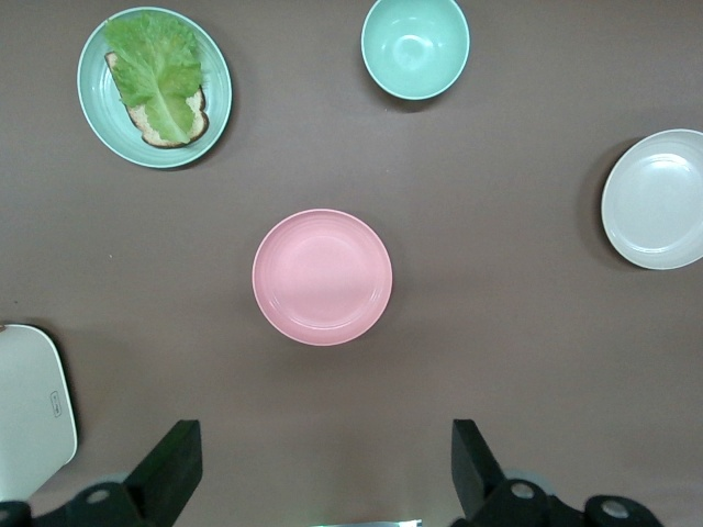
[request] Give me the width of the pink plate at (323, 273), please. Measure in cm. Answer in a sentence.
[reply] Measured across, the pink plate at (323, 273) comes to 19.7 centimeters.
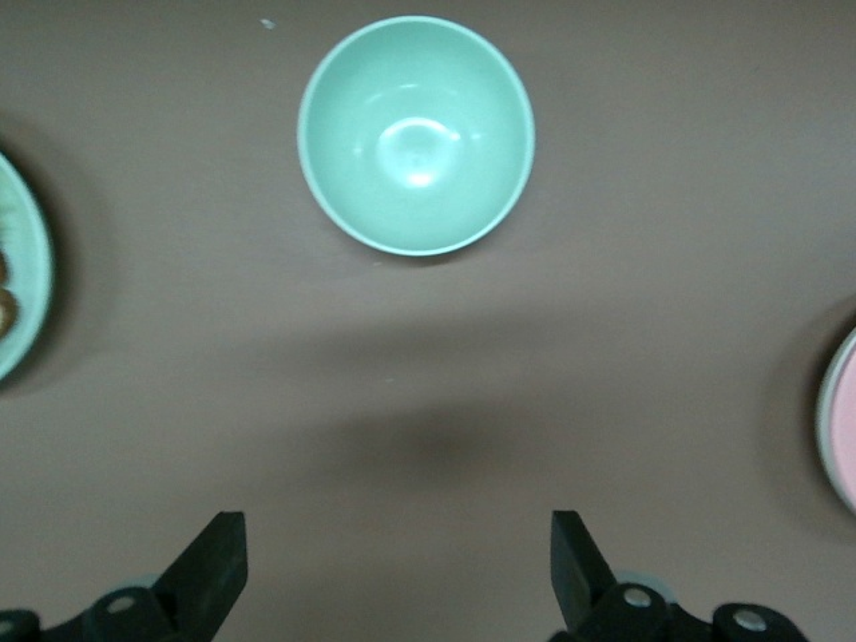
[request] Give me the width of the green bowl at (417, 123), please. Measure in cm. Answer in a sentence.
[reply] Measured across, the green bowl at (417, 123) comes to 13.6 centimeters.
